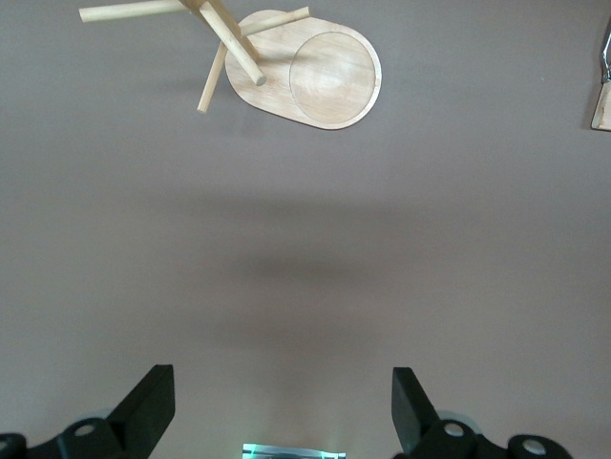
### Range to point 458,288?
around 598 millimeters

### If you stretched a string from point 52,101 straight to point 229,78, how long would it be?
around 261 millimeters

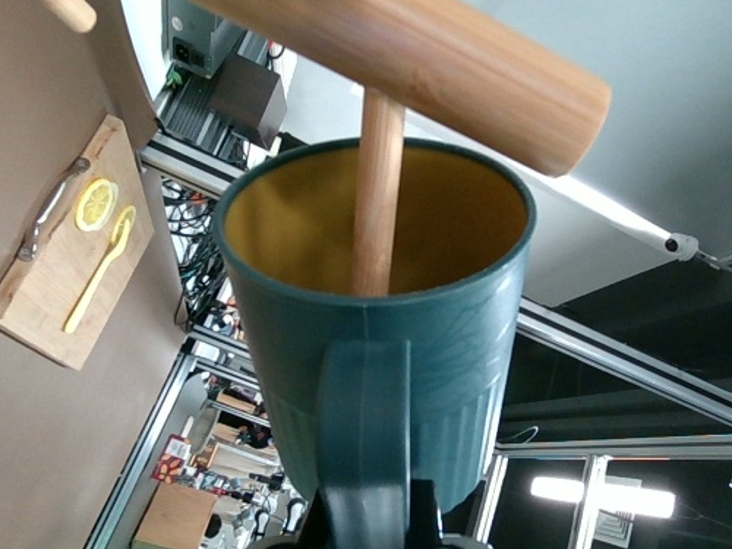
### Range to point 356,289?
around 159 millimeters

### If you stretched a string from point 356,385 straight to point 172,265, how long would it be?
around 1163 millimeters

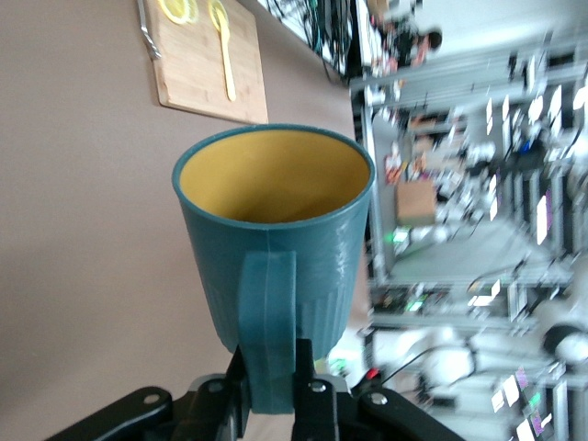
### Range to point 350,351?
around 1126 millimeters

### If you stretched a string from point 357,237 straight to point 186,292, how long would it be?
around 455 millimeters

